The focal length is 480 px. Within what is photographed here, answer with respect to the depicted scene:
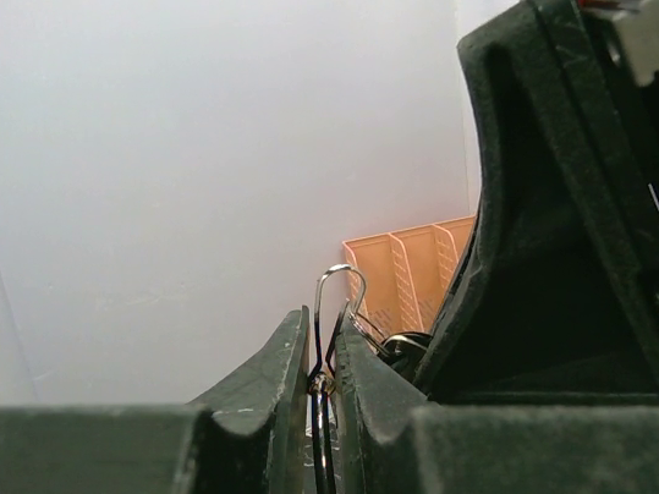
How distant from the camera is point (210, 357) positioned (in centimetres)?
70.4

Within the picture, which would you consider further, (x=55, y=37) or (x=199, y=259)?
(x=199, y=259)

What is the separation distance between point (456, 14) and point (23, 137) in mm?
723

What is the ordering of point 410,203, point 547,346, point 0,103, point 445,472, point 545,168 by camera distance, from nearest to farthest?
1. point 445,472
2. point 545,168
3. point 547,346
4. point 0,103
5. point 410,203

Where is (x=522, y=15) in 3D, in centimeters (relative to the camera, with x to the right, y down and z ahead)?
(2.8, -3.3, 7.0)

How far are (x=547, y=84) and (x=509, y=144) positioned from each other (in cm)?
1.2

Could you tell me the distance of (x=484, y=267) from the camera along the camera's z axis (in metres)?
0.093

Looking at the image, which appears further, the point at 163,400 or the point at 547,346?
the point at 163,400

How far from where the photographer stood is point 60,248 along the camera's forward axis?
0.591 metres

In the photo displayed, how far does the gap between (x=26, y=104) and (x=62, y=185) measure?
9.8cm

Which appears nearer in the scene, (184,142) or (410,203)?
(184,142)

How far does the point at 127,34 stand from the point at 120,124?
112 mm

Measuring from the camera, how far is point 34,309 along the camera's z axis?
0.578 metres

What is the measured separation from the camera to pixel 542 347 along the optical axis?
107 mm

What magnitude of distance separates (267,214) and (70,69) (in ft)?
1.037

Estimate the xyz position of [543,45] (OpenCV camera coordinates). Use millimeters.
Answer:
(31, -29, 69)

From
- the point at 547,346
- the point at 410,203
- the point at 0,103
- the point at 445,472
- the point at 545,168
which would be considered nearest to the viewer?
the point at 445,472

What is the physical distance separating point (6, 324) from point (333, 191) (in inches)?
19.38

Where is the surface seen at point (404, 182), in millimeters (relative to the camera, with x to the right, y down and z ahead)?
(133, -114, 866)

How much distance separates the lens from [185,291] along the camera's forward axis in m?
0.679

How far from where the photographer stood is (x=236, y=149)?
0.706 metres

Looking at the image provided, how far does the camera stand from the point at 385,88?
0.822 meters

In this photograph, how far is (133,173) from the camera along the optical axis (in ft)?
2.075
